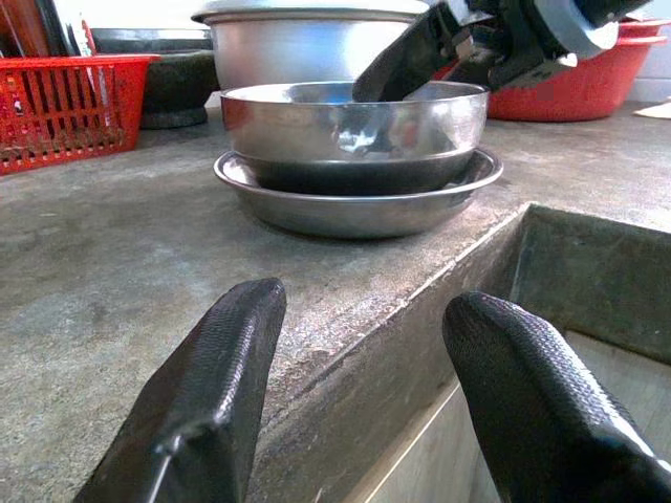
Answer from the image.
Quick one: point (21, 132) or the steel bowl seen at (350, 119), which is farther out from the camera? Point (21, 132).
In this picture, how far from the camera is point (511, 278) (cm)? Roughly 28.1 centimetres.
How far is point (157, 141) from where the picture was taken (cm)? Roughly 45.2 centimetres.
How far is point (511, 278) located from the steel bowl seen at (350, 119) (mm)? Roughly 165 millimetres.
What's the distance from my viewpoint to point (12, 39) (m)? Roughly 0.342 metres.
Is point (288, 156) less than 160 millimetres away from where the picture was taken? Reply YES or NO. NO.
